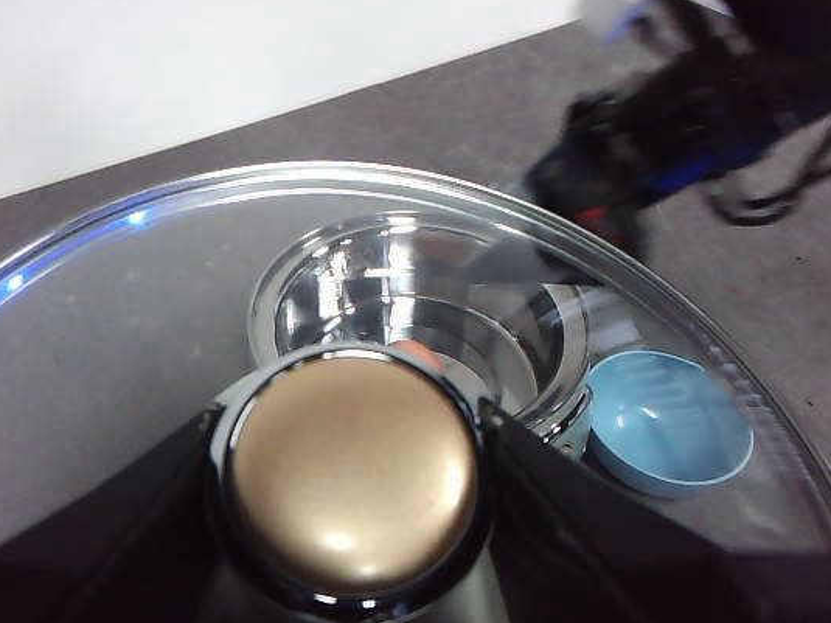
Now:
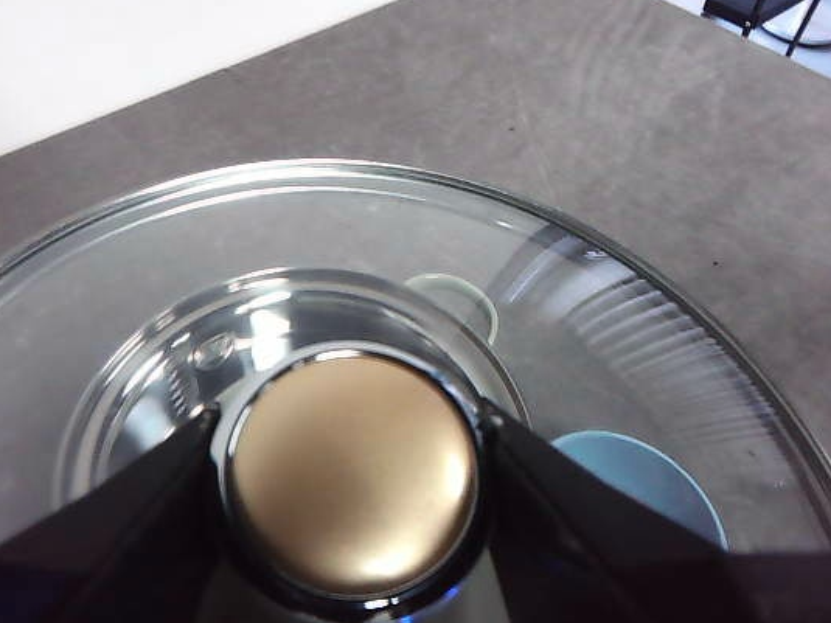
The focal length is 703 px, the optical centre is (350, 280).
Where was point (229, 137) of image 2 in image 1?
[378, 134]
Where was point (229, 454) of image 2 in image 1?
moved
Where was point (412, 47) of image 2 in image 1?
[541, 73]
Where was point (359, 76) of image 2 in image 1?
[492, 94]
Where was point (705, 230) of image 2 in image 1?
[793, 232]
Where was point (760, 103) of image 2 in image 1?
out of view
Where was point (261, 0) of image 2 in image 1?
[415, 29]
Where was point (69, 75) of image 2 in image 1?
[260, 79]
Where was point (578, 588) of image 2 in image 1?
on the gripper
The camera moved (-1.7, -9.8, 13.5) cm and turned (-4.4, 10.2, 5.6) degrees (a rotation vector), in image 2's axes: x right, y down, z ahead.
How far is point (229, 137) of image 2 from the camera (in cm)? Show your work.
Match in image 1: (378, 134)
Lens distortion: small
Corrected for the turn = (378, 134) rotated by (4.4, -10.2, -5.6) degrees = (234, 79)
Disparity in y = 79 - 137 = -58 px
Pixels from centre = 79 - 280 = -201 px
Depth = (focal length * move down - pixels from centre * move ahead) / disparity = (703 * (-9.8) - (-201) * 13.5) / (-58) = (-6889.4 - (-2713.5)) / (-58) = -4175.9 / (-58) = 72.0 cm
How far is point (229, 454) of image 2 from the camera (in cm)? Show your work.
Match in image 1: it moved, so can't triangulate
Depth by eye: about 10.1 cm
